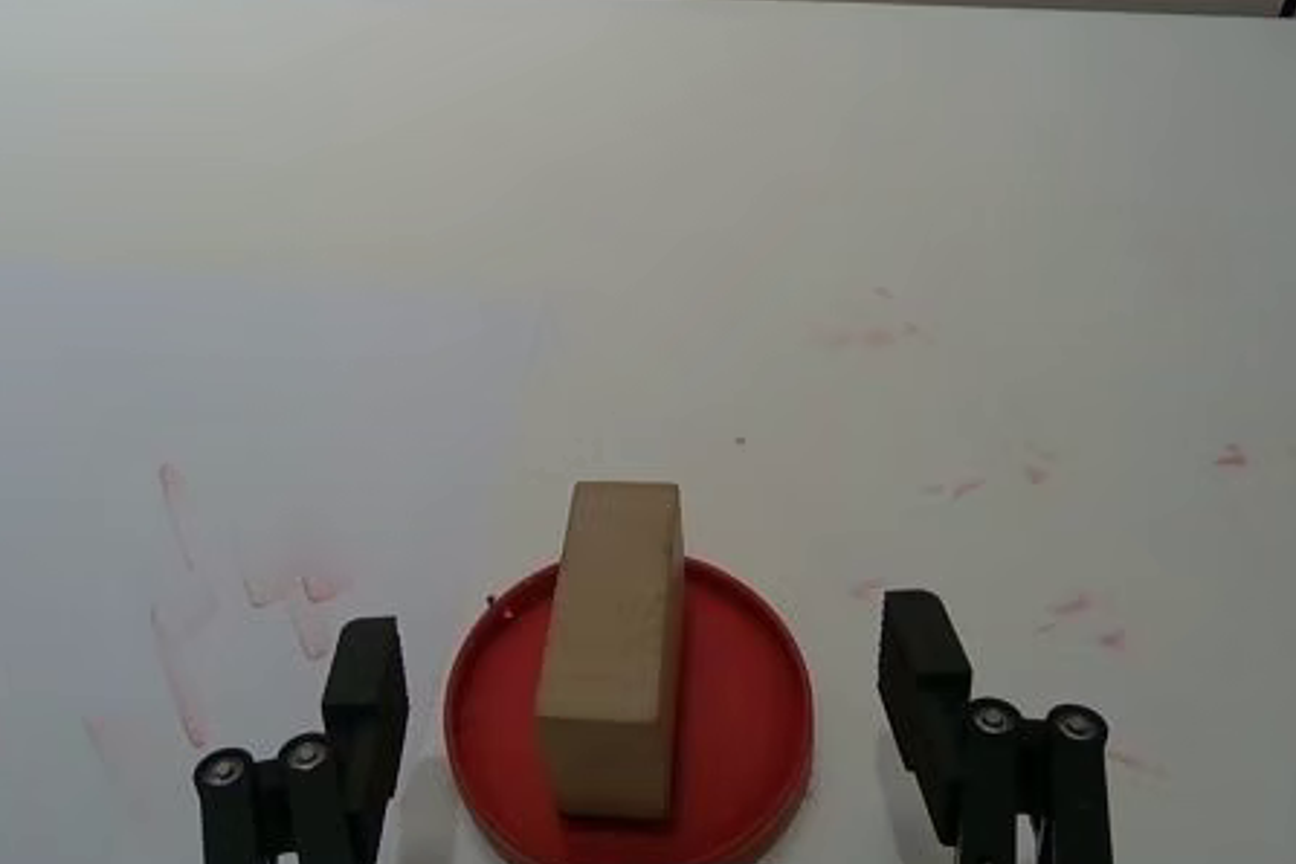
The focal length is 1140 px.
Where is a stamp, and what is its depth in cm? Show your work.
Position in the image: (610, 645)
Edge pixels: (600, 817), (622, 482)
Apparent size = √((622 - 600)² + (817 - 482)²) = 336 px
Real size ≈ 5.7 cm
Depth = focal length × real size / apparent size = 1140 × 5.7 / 336 = 19.3 cm
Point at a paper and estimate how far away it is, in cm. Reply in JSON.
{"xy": [62, 459], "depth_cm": 26.9}
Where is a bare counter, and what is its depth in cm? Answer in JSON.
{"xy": [990, 169], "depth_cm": 34.6}
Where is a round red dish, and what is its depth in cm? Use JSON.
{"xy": [485, 705], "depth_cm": 21.0}
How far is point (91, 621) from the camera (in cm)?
23.8
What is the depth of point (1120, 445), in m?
0.267
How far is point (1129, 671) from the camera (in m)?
0.225
